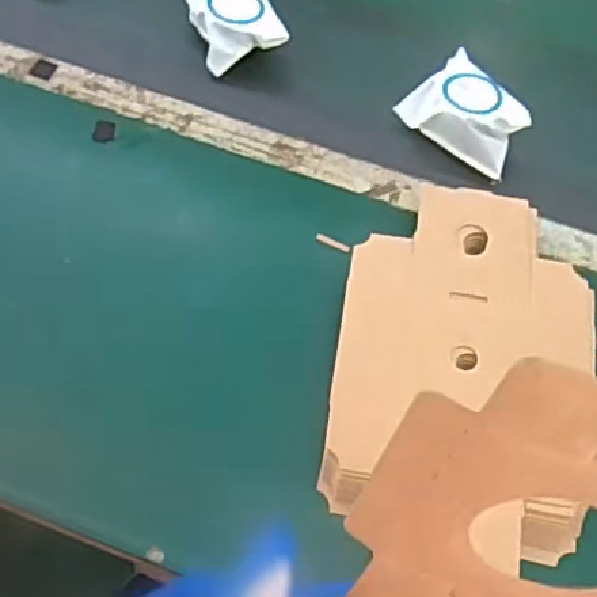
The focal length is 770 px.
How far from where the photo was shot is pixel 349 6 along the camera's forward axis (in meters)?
0.82

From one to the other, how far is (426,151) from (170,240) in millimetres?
256

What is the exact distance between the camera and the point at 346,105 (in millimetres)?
759

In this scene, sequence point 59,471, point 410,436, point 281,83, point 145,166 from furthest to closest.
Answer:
point 281,83 → point 145,166 → point 59,471 → point 410,436

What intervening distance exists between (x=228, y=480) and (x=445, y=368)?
0.600 feet

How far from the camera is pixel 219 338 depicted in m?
0.60

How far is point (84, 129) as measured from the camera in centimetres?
70.1

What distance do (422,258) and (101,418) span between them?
0.922ft

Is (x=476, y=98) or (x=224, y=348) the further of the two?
(x=476, y=98)

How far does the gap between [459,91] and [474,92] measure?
1.3cm

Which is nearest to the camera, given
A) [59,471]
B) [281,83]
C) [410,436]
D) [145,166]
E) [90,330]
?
[410,436]

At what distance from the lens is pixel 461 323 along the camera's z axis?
23.52 inches

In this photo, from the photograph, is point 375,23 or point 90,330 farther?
point 375,23

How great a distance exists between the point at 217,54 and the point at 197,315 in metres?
0.28

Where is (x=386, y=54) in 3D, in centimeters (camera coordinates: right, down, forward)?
(9.0, -25.1, 80.0)

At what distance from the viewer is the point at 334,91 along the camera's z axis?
767 mm

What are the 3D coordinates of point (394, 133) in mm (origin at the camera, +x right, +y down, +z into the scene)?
(91, -156, 734)

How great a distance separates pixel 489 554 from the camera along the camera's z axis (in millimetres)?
252

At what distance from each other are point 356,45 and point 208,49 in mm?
158

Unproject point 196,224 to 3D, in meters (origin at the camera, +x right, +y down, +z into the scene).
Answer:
(-0.087, -0.062, 0.651)

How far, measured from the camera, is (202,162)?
2.268 ft

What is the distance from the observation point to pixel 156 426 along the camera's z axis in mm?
564

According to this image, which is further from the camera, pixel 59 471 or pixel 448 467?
pixel 59 471
